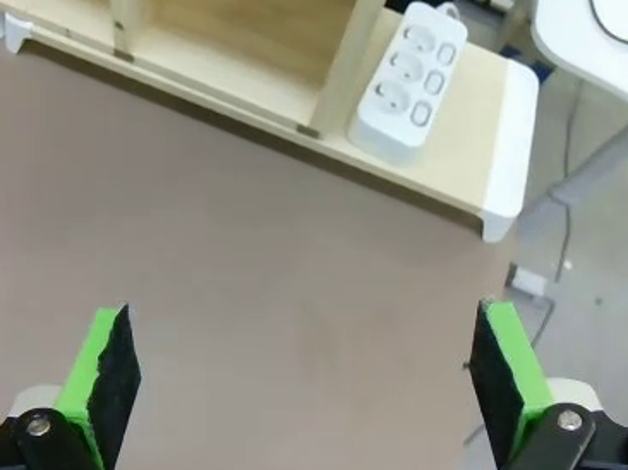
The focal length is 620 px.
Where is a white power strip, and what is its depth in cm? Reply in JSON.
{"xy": [409, 88], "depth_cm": 58.2}
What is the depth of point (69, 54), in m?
0.635
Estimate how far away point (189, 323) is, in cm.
52.8
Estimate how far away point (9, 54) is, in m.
0.623
